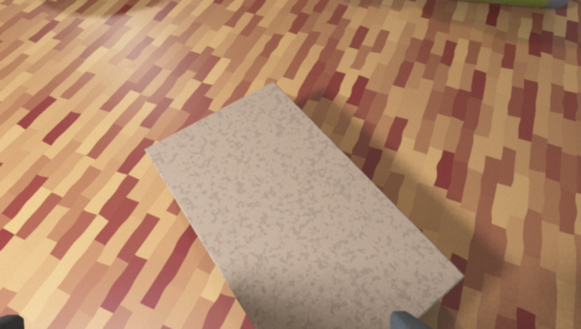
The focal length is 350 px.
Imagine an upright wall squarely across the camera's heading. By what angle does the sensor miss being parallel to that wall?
58 deg
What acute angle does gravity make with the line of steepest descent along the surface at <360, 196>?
90 deg
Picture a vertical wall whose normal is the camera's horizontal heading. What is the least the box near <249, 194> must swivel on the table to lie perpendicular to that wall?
35 deg
